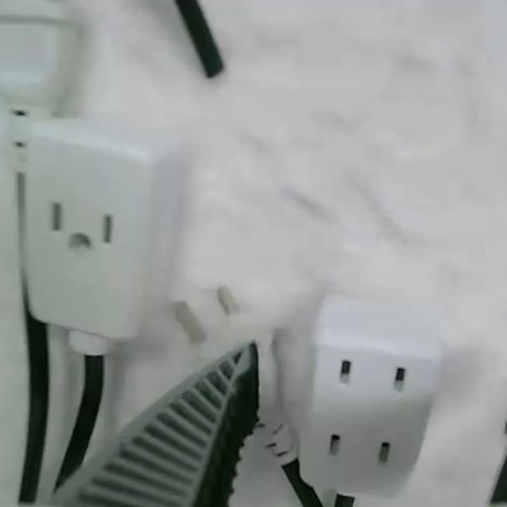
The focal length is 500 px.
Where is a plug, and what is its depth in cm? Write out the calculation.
Location: (376, 352)
Edges: (354, 494), (384, 303)
Span in the image = √((384 - 354)² + (494 - 303)²) = 193 px
Actual span ≈ 4.8 cm
Distance from the camera = focal length · actual span / span in the image = 500 · 4.8 / 193 = 12.4 cm
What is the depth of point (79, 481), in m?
0.08
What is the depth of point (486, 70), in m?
0.11
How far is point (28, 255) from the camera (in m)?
0.12
